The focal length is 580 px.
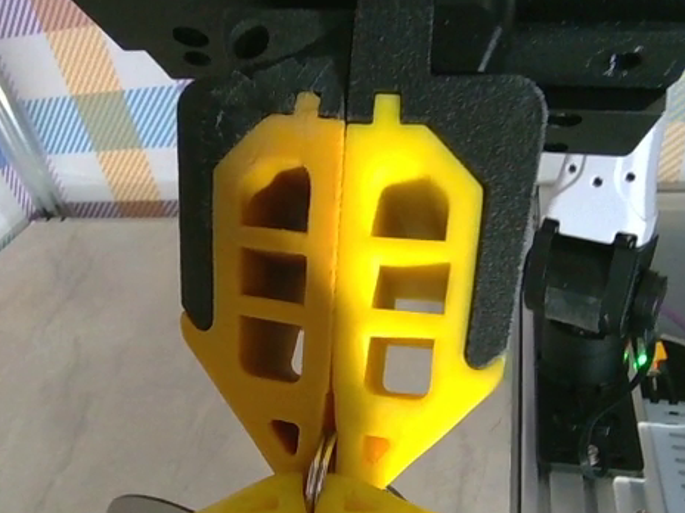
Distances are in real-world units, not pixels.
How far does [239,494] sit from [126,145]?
0.86m

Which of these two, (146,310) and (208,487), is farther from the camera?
(146,310)

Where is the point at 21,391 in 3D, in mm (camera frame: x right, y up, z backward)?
(-329, -138, -563)

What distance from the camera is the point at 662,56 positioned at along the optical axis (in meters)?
0.10

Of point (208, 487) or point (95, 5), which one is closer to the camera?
point (95, 5)

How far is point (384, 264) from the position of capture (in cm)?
8.3

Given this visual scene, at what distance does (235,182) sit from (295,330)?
1.04 inches

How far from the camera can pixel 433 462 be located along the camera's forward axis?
1.437 ft

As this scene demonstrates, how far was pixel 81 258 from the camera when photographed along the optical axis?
2.498 feet

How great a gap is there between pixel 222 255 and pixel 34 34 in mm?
855

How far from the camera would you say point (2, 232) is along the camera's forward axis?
85.9cm

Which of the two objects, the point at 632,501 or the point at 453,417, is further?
the point at 632,501

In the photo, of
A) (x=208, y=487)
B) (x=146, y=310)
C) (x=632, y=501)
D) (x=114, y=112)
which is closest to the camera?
(x=632, y=501)

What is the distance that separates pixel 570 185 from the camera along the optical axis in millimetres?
388

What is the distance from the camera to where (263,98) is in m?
0.08

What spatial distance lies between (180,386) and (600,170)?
0.40 meters

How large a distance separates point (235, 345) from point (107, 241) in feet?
2.53

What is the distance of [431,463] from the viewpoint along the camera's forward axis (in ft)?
1.43

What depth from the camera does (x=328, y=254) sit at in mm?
84

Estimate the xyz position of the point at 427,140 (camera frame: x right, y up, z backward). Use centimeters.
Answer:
(1.1, 1.5, -8.0)

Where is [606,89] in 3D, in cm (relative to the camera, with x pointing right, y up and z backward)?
(4.9, 3.1, -11.2)

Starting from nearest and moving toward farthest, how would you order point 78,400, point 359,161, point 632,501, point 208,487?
point 359,161 → point 632,501 → point 208,487 → point 78,400

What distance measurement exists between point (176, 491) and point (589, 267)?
1.143ft
